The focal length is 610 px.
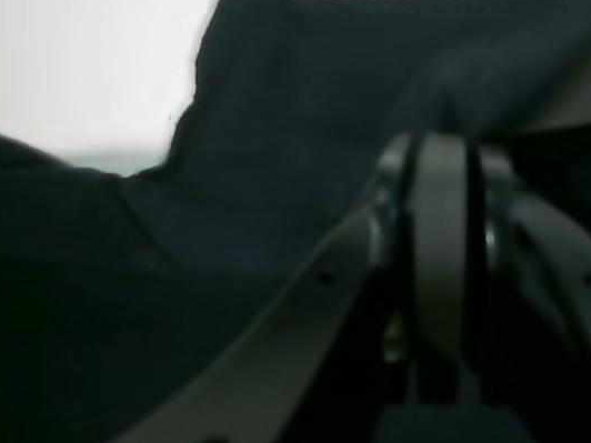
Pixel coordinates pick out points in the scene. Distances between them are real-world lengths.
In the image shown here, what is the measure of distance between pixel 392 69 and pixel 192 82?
0.101 meters

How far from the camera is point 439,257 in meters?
0.093

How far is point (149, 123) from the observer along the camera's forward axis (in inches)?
11.24

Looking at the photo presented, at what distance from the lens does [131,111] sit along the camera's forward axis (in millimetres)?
295

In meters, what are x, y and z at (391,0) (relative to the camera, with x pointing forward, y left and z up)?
(0.196, -0.031, 0.071)

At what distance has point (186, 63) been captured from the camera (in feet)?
0.893

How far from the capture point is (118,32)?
304 millimetres

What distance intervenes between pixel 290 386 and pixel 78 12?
298mm

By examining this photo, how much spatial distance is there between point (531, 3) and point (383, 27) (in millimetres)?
49

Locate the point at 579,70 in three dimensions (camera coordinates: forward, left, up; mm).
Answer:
(147, -73, 40)

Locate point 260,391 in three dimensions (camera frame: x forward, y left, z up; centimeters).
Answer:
(6.8, 0.3, -1.8)

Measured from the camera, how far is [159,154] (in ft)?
0.889

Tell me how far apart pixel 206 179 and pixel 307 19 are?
7.1 centimetres

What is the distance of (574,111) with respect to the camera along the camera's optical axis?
0.483ft

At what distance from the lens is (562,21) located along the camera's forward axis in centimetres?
15.1

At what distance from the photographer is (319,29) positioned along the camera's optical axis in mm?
208
